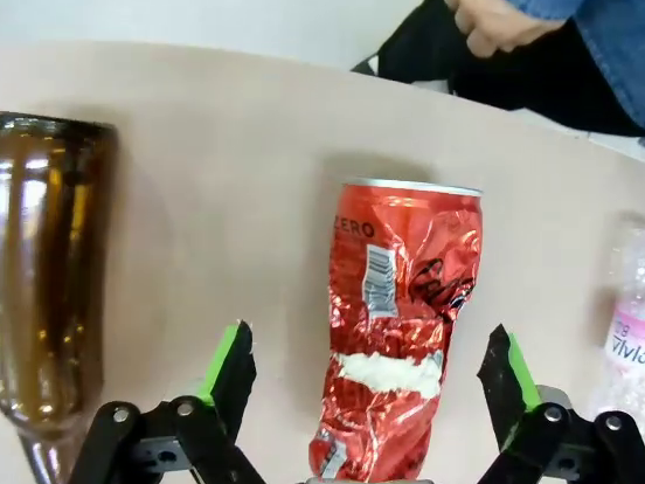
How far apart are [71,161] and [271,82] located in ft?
0.277

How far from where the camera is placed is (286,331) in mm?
185

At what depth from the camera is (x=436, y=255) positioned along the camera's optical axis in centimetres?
13.4

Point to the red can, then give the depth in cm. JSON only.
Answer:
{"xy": [400, 324], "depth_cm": 14.1}

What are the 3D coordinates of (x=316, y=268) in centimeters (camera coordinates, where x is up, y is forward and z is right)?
(-1.1, 18.1, -0.3)

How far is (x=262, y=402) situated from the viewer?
19.0 centimetres

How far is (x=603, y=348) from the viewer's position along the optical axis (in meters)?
0.215

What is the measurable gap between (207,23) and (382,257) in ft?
2.829

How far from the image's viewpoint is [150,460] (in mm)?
91

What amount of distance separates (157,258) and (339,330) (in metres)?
0.082

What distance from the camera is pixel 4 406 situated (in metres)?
0.125

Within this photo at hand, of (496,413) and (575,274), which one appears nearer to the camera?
(496,413)

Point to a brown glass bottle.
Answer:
[40,264]

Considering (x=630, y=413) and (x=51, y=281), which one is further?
(x=630, y=413)

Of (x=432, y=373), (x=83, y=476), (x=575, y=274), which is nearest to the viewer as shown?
(x=83, y=476)

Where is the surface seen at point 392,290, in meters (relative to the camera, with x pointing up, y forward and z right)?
(-0.016, 0.136, 0.023)

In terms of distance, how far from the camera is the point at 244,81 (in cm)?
16.2

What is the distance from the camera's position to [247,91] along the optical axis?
6.42 inches

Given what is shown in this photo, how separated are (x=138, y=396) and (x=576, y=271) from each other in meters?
0.234
